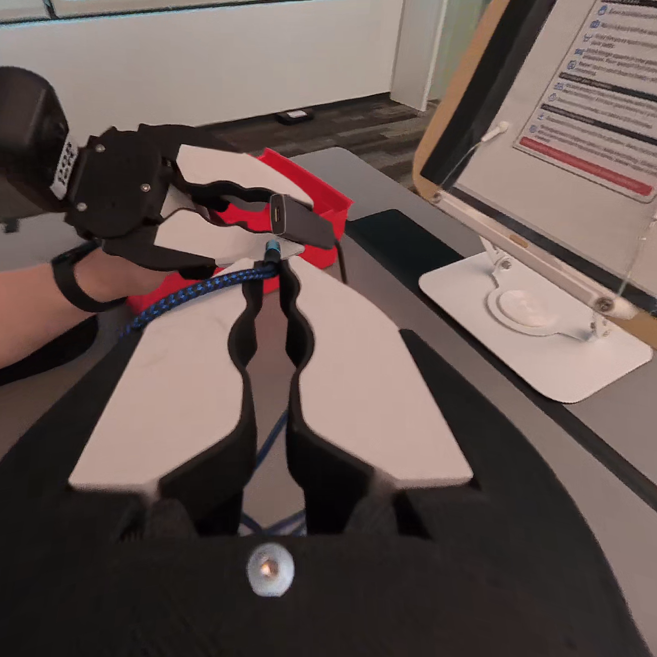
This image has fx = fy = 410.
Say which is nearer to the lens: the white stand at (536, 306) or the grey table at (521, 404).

grey table

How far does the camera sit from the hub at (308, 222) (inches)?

9.0

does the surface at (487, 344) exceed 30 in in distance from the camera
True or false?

false

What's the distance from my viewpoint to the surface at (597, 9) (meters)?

0.339

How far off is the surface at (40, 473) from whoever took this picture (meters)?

0.062

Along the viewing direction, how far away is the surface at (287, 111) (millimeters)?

3007

